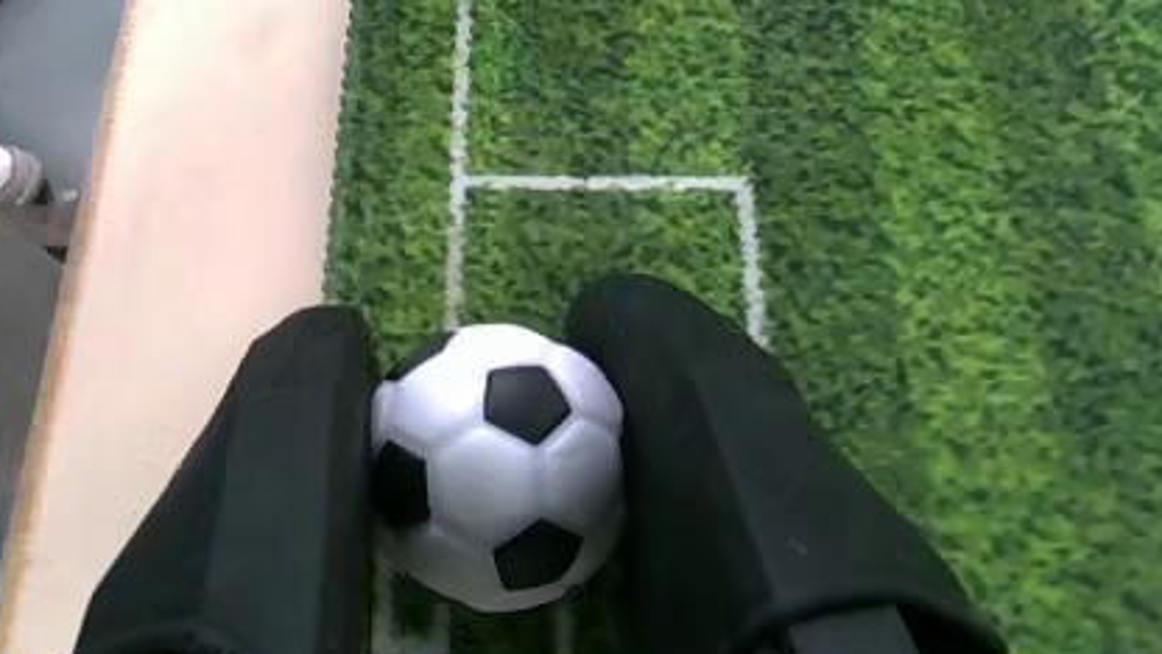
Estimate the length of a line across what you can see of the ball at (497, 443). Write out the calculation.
Actual size ≈ 2.2 cm
Opposite edges: (497, 325), (497, 613)
Apparent size = 613 − 325 = 288 px
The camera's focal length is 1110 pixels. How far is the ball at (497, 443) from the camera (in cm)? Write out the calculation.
Depth = focal length × actual size / apparent size = 1110 × 2.2 / 288 = 8.5 cm
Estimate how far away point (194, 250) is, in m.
0.120
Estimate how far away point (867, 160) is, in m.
0.114
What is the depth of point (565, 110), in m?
0.120
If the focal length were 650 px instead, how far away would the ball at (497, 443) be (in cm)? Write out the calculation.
Depth = focal length × actual size / apparent size = 650 × 2.2 / 288 = 5.0 cm
